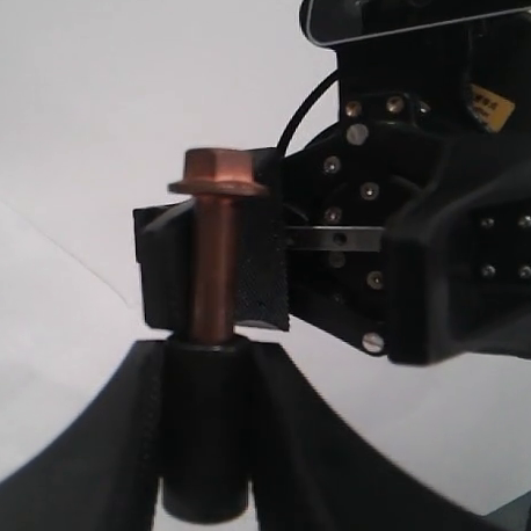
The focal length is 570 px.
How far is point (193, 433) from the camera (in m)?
0.102
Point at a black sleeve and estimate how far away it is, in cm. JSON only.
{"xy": [203, 431], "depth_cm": 10.2}
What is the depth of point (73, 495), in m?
0.065
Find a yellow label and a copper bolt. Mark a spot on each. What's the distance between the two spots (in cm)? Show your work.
Yellow label: at (488, 102), depth ≈ 15.8 cm
Copper bolt: at (212, 237), depth ≈ 10.9 cm
Gap in the image plane ≈ 8.4 cm
Depth gap = 15.8 − 10.9 = 4.9 cm
Distance = √(gap in the image plane² + depth gap²) = √(8.4² + 4.9²) = 9.7 cm
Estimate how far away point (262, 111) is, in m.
0.666
